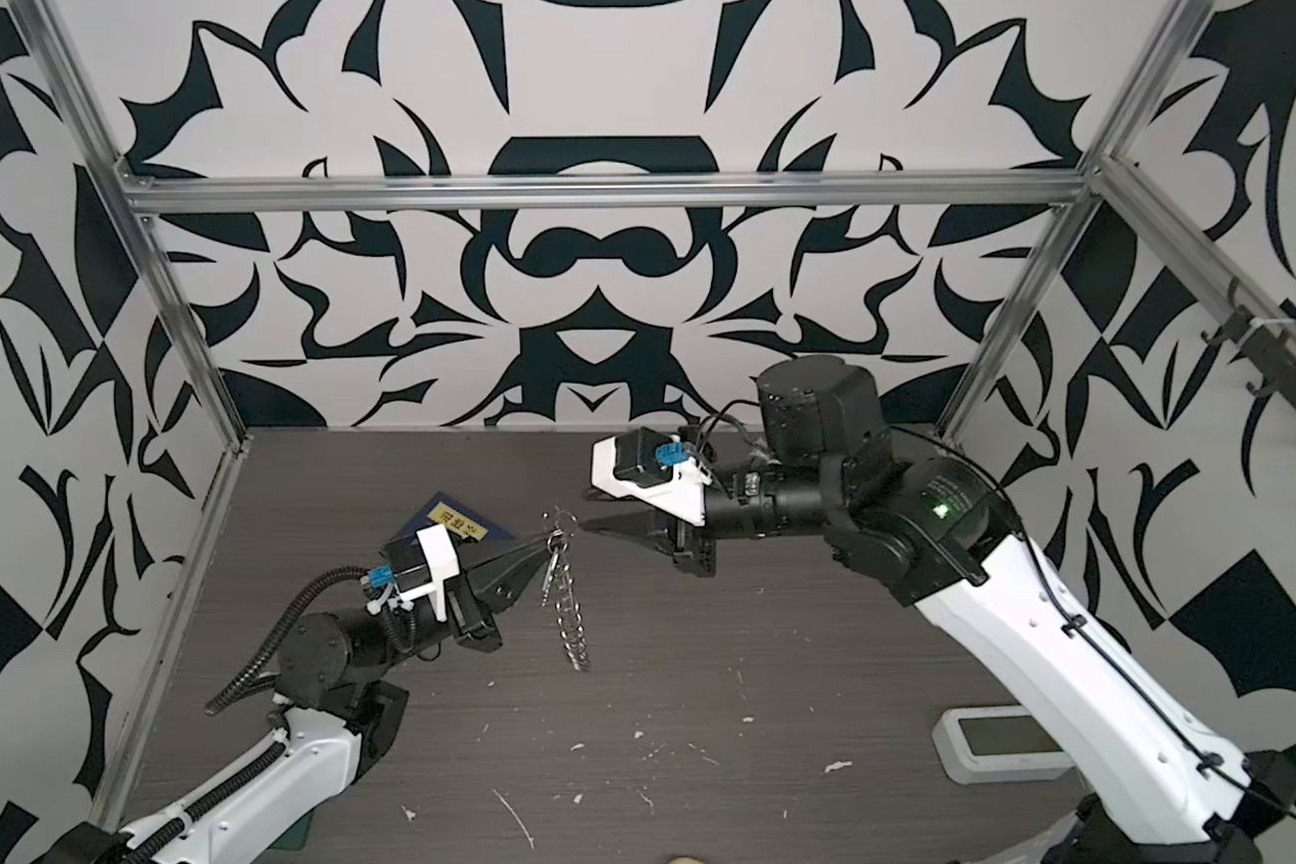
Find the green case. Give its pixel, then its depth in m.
(294, 839), 0.826 m
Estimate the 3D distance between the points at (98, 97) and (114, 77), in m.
0.035
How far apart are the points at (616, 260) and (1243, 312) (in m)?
0.675
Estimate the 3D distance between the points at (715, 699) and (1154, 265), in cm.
69.1
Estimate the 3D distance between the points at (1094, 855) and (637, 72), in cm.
84.3
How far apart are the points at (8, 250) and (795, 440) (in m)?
0.807
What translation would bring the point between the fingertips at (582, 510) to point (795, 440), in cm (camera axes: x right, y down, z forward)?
13.1, -4.5, -12.4
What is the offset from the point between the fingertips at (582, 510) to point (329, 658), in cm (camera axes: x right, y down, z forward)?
-18.3, 10.6, -5.7
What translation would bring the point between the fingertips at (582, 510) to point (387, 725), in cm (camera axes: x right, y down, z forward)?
-16.0, 17.7, 2.3
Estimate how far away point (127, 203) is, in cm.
93.9
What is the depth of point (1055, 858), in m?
0.489
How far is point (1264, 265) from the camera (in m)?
0.723
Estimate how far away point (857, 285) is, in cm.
107.7
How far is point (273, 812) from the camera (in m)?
0.519
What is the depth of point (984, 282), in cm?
106.8
